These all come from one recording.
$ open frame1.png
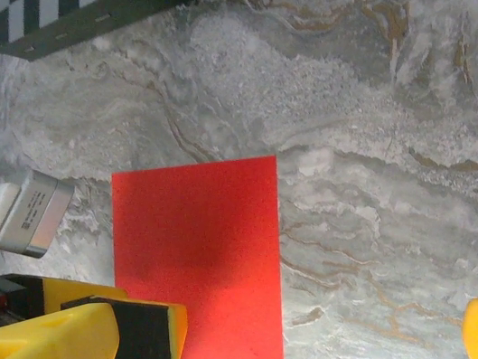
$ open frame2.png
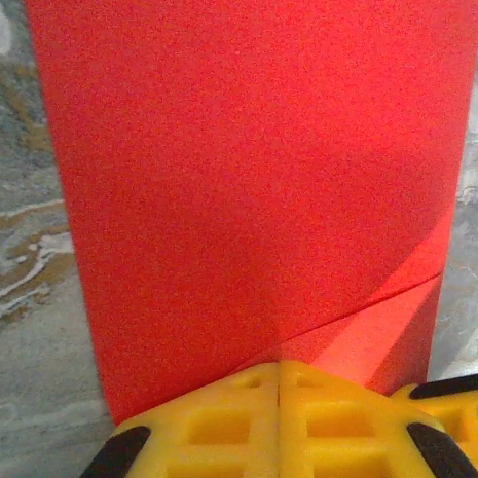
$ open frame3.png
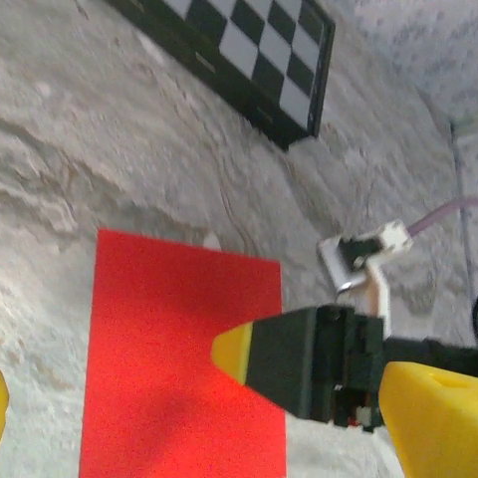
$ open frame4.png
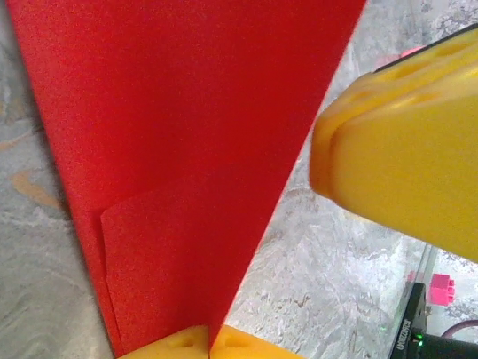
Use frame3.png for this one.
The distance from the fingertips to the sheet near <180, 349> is 0.219 meters.
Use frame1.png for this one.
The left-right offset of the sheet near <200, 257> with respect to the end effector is 0.065 meters left.
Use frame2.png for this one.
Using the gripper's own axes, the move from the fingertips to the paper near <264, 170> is 0.002 meters left, 0.049 meters up and 0.005 meters forward.
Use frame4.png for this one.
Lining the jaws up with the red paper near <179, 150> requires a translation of 0.007 meters left and 0.049 meters up.
